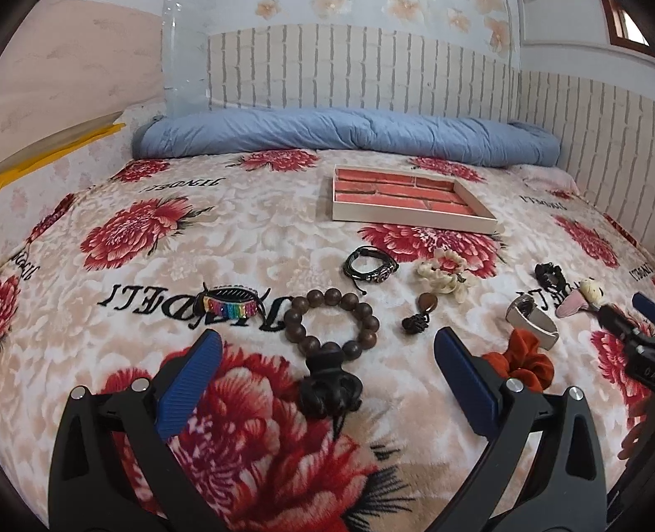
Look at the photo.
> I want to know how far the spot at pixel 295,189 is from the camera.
55.1 cm
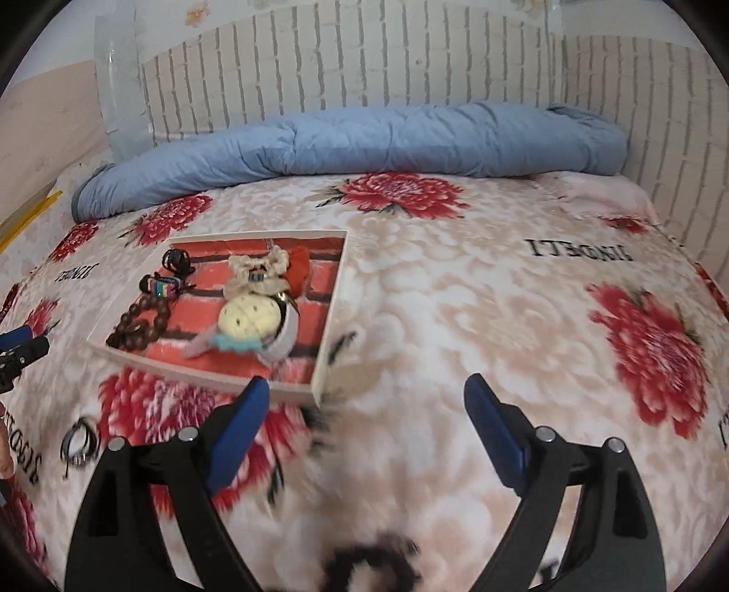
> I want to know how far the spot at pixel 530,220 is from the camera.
46.3 cm
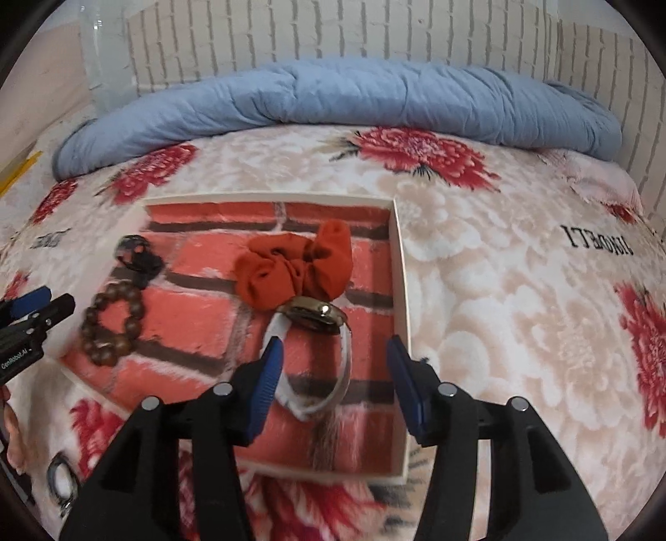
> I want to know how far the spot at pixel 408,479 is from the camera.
11.7 cm
